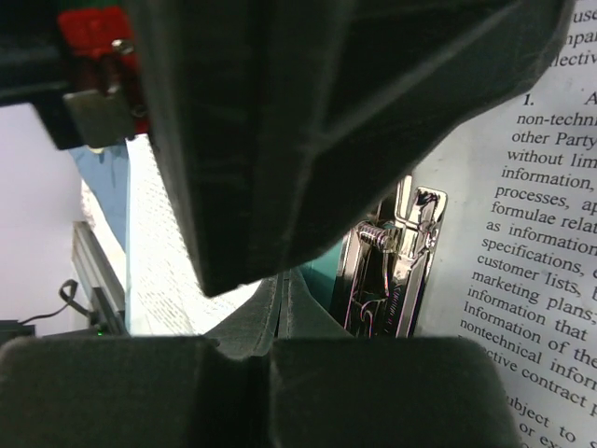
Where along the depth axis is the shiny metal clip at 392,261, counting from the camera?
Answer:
By my estimate, the shiny metal clip at 392,261 is 4.4 inches from the camera.
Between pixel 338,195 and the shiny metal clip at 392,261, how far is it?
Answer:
Between the shiny metal clip at 392,261 and pixel 338,195, the distance is 2.7 inches.
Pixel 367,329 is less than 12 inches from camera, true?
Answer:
Yes
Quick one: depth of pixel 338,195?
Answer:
Seen from the camera, pixel 338,195 lies at a depth of 1.9 inches.
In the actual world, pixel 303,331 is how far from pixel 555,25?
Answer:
The vector from pixel 303,331 to pixel 555,25 has a length of 3.0 inches.
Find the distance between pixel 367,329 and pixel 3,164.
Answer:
The distance separating pixel 367,329 and pixel 3,164 is roughly 23.9 inches.
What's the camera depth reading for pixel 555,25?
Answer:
Along the camera's viewing axis, pixel 555,25 is 2.5 inches out.
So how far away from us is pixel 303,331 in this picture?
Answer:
In this image, the depth of pixel 303,331 is roughly 3.2 inches.
